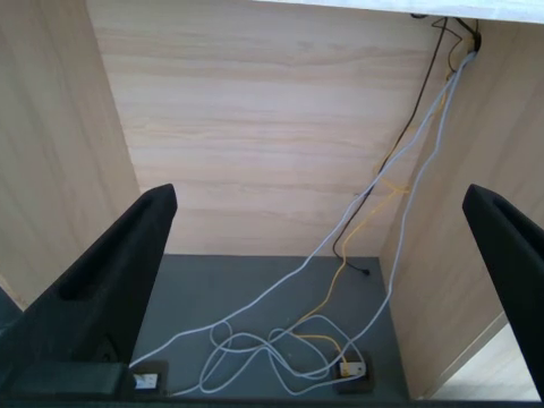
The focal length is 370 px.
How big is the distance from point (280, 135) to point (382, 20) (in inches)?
12.82

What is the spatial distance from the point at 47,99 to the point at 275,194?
58.1 centimetres

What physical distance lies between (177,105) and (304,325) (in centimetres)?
67.0

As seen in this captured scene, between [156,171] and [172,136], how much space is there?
0.121 metres

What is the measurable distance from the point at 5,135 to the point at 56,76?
6.58 inches

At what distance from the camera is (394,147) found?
0.936 meters

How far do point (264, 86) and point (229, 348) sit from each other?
0.680m

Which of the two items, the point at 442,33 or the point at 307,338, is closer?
the point at 442,33

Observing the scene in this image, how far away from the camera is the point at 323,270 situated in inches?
46.82

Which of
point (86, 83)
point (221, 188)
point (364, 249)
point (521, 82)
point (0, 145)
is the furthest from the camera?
point (364, 249)

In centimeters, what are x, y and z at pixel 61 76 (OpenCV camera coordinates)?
(-33.2, -20.2, 64.1)

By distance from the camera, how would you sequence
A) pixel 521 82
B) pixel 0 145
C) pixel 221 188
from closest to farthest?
pixel 0 145, pixel 521 82, pixel 221 188

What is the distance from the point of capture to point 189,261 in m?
1.205

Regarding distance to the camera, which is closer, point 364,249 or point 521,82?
point 521,82

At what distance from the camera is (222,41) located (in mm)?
770

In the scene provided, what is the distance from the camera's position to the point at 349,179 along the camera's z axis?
1.007 m

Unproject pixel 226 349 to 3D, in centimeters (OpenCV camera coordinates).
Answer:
(-12.1, 39.4, 103.3)

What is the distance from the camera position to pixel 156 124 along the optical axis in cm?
89.8

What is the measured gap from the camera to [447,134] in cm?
82.0

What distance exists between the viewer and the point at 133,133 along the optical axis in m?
0.915

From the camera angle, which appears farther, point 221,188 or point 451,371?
point 221,188

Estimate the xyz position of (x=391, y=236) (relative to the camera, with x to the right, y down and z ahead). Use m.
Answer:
(0.359, 0.100, 1.127)

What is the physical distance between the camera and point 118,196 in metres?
0.874
